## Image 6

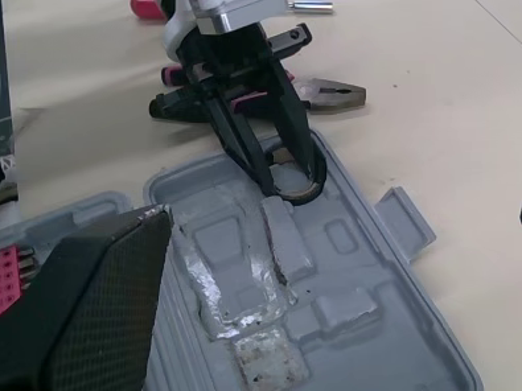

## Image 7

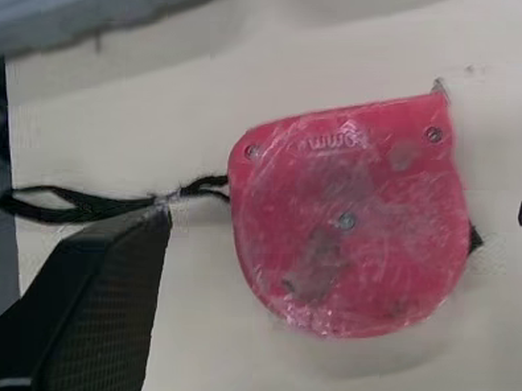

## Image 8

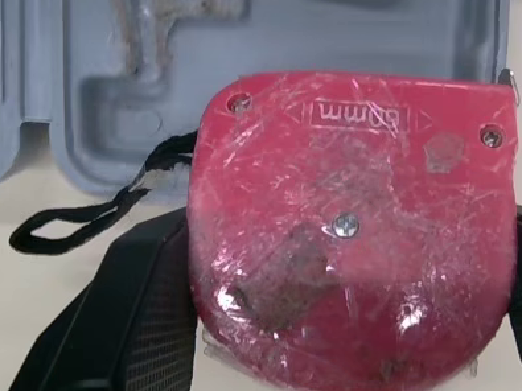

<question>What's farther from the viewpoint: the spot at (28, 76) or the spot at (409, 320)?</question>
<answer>spot at (28, 76)</answer>
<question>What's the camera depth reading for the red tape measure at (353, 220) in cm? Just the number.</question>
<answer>8.5</answer>
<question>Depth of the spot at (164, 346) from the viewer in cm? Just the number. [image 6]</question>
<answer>27.1</answer>
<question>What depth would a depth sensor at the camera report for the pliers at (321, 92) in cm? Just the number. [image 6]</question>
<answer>36.8</answer>
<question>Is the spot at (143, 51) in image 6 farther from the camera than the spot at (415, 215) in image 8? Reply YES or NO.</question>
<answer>YES.</answer>
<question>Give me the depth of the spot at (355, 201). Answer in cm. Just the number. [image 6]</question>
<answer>30.9</answer>
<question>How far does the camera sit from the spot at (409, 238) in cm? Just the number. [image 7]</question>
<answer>11.6</answer>
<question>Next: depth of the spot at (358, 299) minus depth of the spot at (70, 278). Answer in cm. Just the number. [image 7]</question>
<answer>4.7</answer>
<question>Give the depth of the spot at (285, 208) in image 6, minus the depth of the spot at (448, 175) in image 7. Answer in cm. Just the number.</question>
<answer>19.8</answer>
